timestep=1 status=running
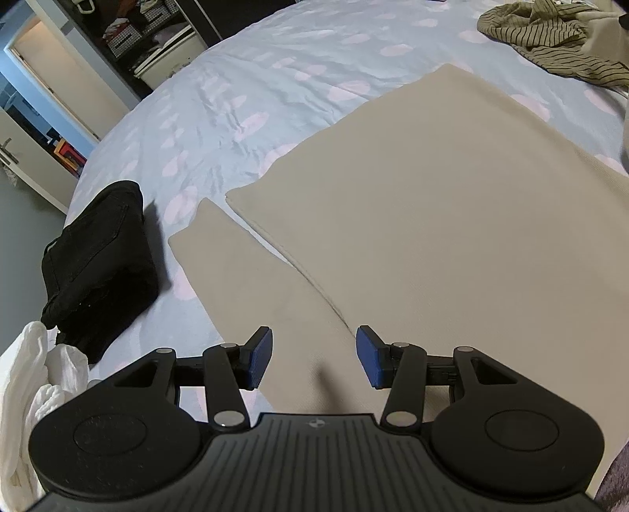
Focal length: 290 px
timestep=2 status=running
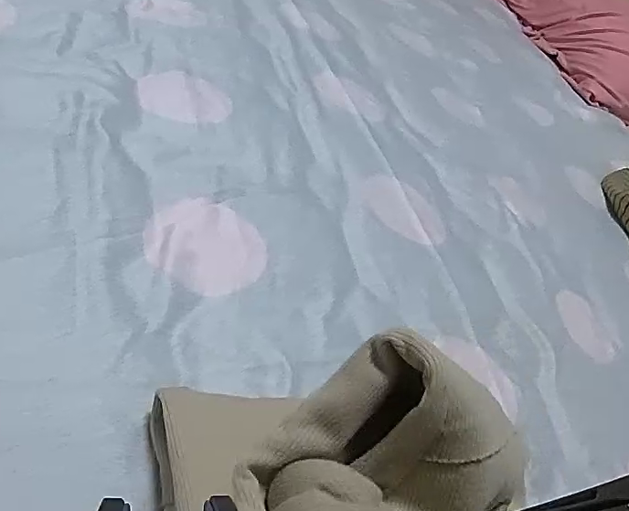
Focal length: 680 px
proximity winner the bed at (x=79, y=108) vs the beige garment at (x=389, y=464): beige garment
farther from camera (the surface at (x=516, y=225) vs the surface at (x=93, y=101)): surface at (x=516, y=225)
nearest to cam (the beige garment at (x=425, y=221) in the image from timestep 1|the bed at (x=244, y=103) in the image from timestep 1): beige garment
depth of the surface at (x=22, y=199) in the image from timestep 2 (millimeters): 342
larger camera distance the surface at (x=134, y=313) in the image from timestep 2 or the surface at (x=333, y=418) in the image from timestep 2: surface at (x=134, y=313) in the image from timestep 2
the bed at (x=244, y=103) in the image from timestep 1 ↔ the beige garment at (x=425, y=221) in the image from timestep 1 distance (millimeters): 484
